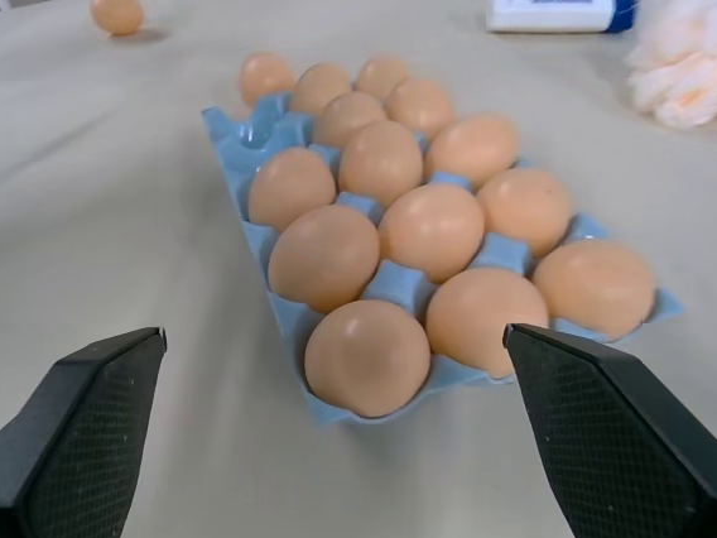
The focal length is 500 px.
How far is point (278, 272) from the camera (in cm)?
14.0
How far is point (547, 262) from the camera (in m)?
0.138
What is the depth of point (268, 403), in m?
0.141
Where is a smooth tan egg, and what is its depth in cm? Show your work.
Location: (367, 356)
Edges: (312, 334), (425, 379)
Apparent size = sqrt((425 - 312)^2 + (379 - 334)^2) = 122 px
True size ≈ 2.9 cm
Depth = focal length * true size / apparent size = 500 * 2.9 / 122 = 11.9 cm
